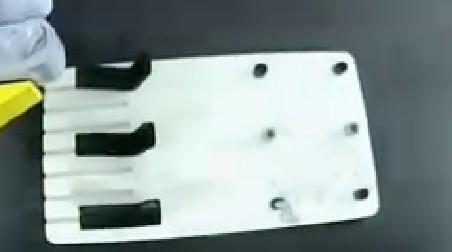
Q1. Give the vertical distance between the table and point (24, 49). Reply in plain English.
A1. Its height is 20.6cm.

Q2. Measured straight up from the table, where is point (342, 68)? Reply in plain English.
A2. Its height is 1.5cm.

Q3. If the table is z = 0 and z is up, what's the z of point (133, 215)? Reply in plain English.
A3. Its height is 3.2cm.

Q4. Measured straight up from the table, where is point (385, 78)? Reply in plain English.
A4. It's 0.0cm up.

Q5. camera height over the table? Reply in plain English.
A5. The camera is at 34.4cm.

